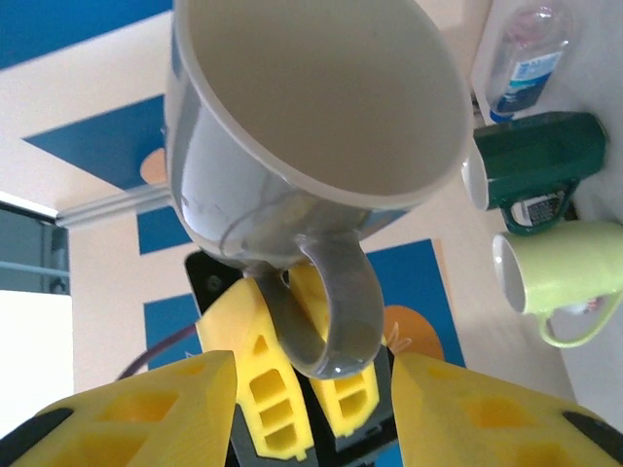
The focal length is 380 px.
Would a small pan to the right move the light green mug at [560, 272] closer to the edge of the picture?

No.

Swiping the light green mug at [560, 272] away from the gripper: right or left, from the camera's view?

Right.

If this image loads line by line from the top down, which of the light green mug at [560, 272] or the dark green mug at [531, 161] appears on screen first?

The dark green mug.

